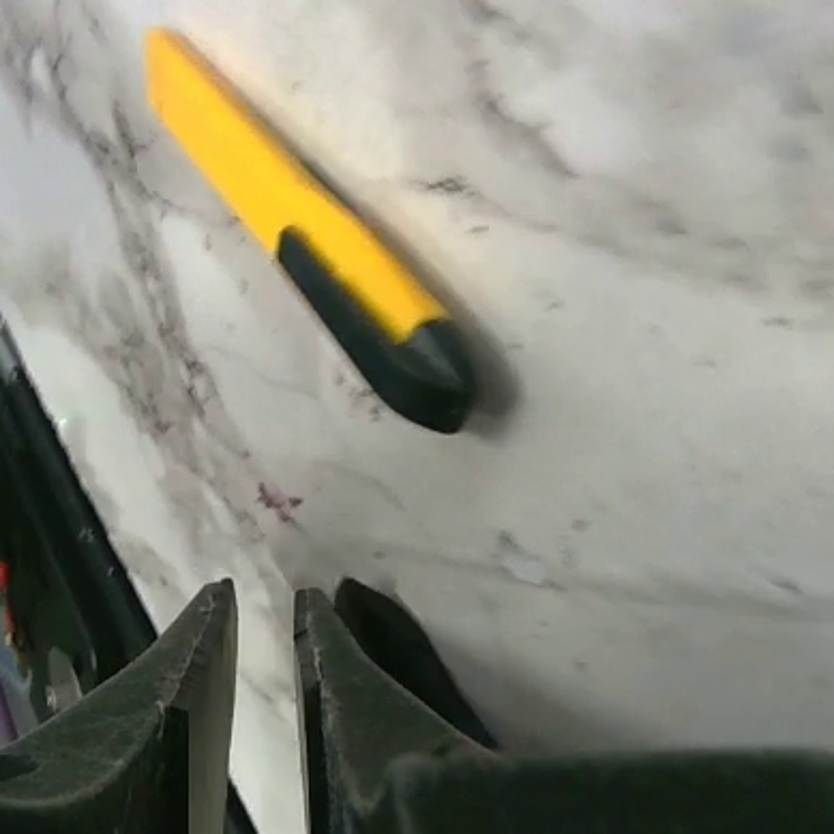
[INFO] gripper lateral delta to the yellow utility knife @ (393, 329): Right: 0.018 m
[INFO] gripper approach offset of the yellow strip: 0.036 m
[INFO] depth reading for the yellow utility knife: 0.105 m
